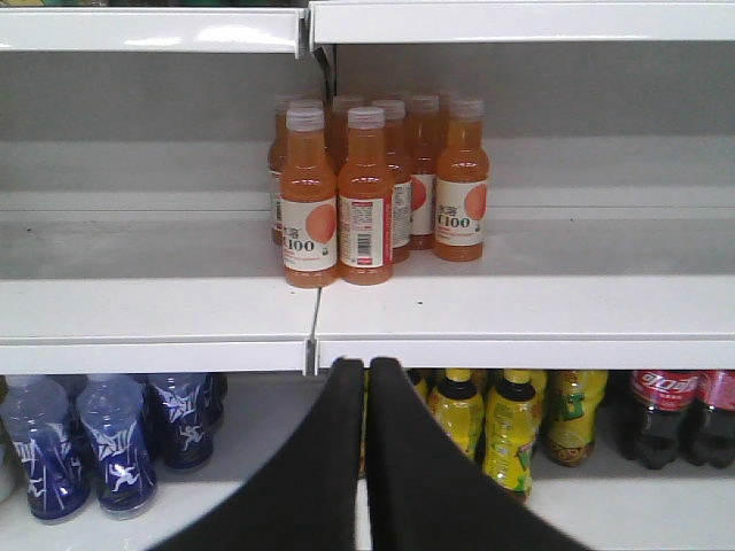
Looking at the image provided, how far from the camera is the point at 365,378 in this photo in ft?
0.351

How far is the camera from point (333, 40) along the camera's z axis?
1.421 ft

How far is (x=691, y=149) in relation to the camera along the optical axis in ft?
2.749

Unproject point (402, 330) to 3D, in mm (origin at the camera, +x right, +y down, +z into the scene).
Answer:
(36, 72, 572)

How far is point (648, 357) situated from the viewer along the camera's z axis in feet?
1.843

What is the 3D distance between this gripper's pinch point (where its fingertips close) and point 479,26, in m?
0.388

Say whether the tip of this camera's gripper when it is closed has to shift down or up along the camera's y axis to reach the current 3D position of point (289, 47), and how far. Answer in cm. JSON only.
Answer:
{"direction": "up", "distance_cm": 19.2}

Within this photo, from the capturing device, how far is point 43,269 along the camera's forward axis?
2.307 ft

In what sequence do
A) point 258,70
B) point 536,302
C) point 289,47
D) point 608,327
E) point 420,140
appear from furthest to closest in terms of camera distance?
1. point 258,70
2. point 420,140
3. point 536,302
4. point 608,327
5. point 289,47

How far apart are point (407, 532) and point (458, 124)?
2.138 ft

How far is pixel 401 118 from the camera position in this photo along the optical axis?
66.1 cm

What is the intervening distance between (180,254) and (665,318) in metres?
0.579

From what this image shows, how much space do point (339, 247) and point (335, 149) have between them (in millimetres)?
113

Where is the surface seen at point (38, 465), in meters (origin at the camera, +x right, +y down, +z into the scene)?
(-0.392, 0.248, 0.684)

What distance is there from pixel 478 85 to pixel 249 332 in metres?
0.477

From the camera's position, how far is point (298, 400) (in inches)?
37.00

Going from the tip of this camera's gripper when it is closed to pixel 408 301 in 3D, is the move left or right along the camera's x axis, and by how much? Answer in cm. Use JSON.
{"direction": "right", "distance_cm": 4.6}

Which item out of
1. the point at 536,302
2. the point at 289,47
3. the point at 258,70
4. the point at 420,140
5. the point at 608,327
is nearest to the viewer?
the point at 289,47

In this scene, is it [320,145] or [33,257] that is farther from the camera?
[33,257]

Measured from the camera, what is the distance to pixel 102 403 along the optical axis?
671 millimetres

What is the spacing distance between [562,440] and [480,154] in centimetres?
40.9

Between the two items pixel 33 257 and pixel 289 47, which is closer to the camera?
pixel 289 47

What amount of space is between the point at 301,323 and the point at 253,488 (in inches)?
20.50

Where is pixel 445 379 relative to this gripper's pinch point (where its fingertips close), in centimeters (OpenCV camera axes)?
(9.4, 11.6, 56.3)

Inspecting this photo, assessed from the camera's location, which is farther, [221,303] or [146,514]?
[146,514]

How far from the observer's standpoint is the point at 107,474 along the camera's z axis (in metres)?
0.696

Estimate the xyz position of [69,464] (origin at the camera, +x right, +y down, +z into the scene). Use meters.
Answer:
(-0.367, 0.255, 0.708)
